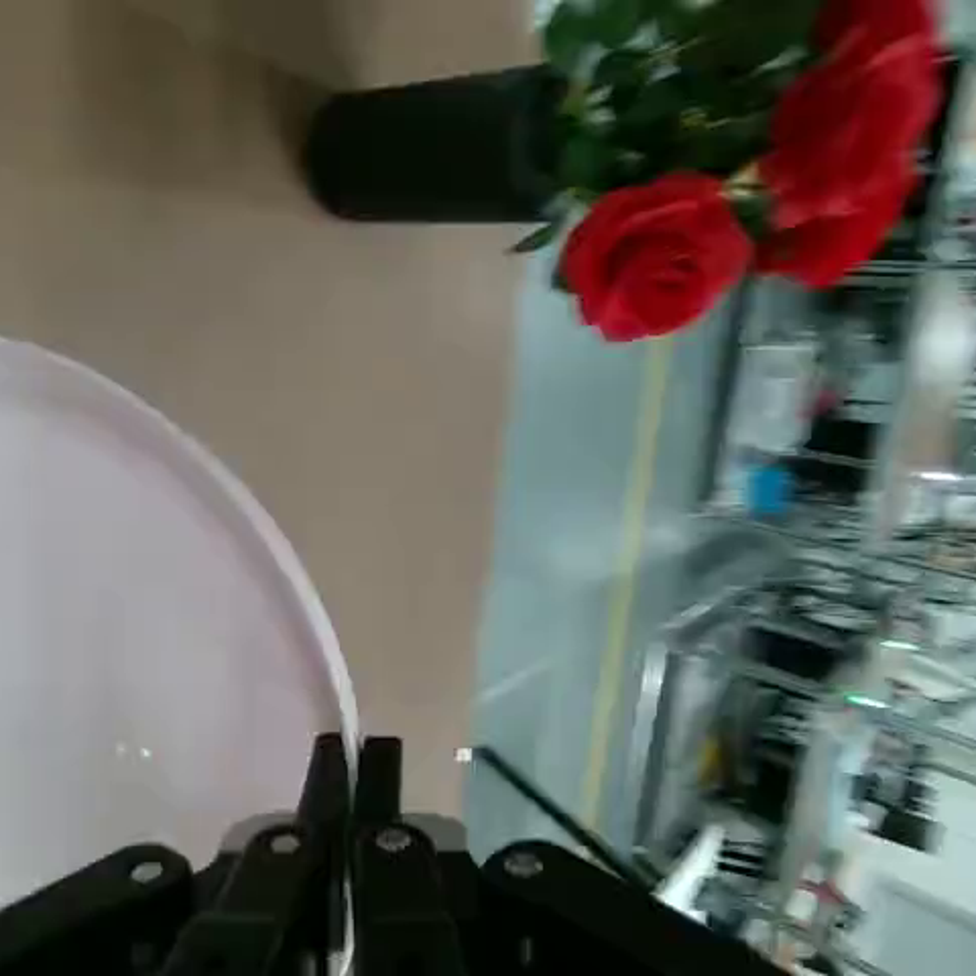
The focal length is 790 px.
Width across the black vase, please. 8.9 cm
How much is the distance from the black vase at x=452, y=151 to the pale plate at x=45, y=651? 42.3 cm
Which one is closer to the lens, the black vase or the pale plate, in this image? the pale plate
